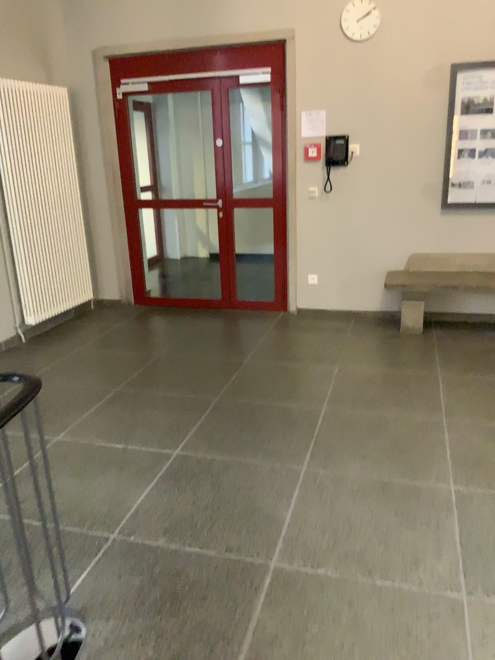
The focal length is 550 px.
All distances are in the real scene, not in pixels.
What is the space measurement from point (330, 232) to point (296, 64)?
1.44 meters

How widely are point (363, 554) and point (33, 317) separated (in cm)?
367

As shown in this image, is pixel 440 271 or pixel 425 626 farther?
pixel 440 271

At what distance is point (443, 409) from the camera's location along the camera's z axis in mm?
3289

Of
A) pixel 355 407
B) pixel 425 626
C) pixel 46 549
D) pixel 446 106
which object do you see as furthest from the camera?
pixel 446 106

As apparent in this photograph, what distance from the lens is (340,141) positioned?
4.71m

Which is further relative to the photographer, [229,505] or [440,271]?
[440,271]

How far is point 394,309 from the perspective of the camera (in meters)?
4.99

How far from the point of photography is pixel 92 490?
102 inches

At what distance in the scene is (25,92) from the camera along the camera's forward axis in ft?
14.9

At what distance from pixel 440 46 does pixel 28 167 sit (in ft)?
11.4

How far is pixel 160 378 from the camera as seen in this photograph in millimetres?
3906

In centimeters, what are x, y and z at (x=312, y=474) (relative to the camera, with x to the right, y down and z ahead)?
(32, 74, 268)

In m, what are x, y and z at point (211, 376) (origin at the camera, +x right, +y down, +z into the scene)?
(-0.25, 0.38, 3.93)

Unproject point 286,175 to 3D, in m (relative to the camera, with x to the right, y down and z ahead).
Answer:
(0.36, -1.32, 4.94)

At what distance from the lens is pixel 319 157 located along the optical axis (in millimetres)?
4762

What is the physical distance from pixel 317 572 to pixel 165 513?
0.73m

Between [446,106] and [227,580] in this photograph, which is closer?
[227,580]

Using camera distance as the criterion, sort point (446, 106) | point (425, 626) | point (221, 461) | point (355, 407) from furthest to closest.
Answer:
point (446, 106) > point (355, 407) > point (221, 461) > point (425, 626)

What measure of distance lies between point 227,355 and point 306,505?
78.4 inches

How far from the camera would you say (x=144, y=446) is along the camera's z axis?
299 centimetres

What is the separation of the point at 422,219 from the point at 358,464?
272 centimetres

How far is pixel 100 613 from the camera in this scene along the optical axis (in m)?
1.91
